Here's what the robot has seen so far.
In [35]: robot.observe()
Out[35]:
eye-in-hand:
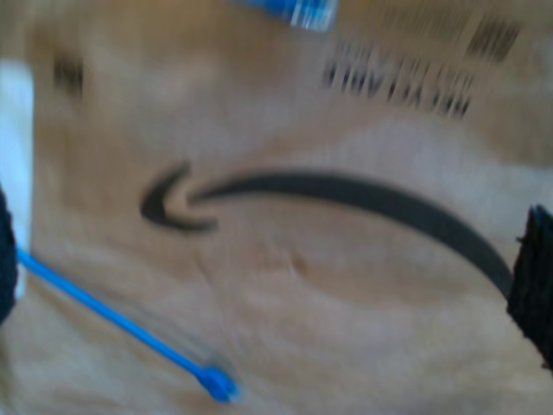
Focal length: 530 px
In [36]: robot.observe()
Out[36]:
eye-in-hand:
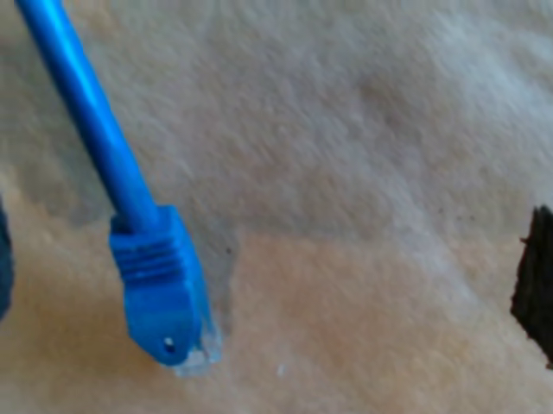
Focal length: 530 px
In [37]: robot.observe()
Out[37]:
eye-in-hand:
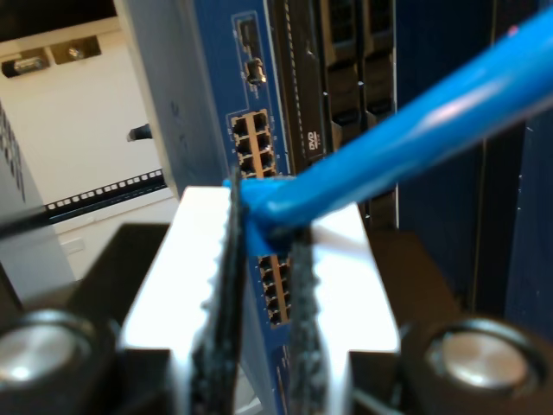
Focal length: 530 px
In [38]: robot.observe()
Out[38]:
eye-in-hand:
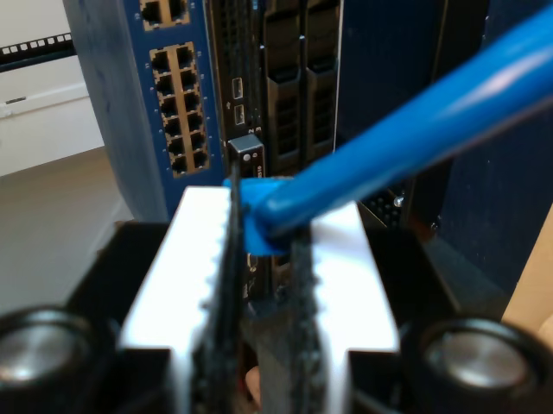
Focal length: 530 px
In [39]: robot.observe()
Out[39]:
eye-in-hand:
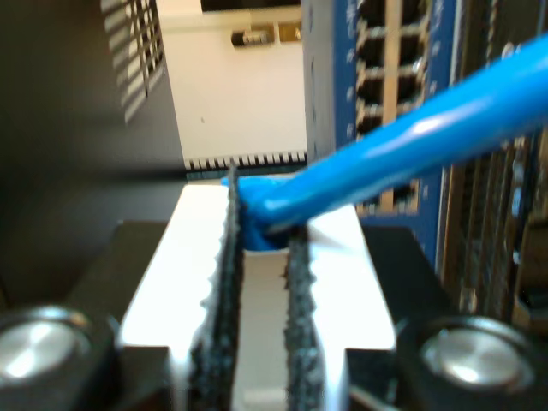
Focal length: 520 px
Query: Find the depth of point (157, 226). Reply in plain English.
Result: Relative to the camera, point (157, 226) sits at a depth of 9.4 centimetres.
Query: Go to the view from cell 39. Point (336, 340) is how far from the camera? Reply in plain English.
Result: The distance between the camera and point (336, 340) comes out to 6.7 centimetres.
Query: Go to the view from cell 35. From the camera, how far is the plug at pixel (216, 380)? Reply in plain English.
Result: The photo places the plug at pixel (216, 380) at a depth of 38.1 centimetres.
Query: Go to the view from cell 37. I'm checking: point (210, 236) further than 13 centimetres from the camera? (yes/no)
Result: no
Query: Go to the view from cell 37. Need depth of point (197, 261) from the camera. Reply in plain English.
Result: The camera depth at point (197, 261) is 8.4 centimetres.
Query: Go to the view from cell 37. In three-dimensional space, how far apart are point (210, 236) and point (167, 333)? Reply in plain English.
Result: Point (210, 236) and point (167, 333) are 2.5 centimetres apart.
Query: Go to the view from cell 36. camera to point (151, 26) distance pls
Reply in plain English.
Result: Measured from the camera, point (151, 26) is 9.7 centimetres away.
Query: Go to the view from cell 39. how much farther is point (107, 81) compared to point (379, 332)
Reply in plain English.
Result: From the viewpoint, point (107, 81) is farther than point (379, 332) by approximately 31.6 centimetres.
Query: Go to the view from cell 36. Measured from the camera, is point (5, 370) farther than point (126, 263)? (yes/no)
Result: yes
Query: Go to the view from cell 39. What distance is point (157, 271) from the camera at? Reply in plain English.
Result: Relative to the camera, point (157, 271) sits at a depth of 8.0 centimetres.
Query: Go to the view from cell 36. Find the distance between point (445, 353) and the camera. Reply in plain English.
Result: Point (445, 353) is at a depth of 12.0 centimetres.
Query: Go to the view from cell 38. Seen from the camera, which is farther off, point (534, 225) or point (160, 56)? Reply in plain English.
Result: Of the pair point (534, 225) and point (160, 56), the one farther out is point (534, 225).
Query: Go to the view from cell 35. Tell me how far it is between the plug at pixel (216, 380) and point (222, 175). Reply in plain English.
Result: The estimated distance from point (222, 175) to the plug at pixel (216, 380) is 14.8 centimetres.
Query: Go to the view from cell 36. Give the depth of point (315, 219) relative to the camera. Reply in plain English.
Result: The depth of point (315, 219) is 11.0 centimetres.
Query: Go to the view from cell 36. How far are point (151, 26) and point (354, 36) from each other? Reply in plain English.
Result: A string stretched from point (151, 26) to point (354, 36) would measure 3.8 centimetres.
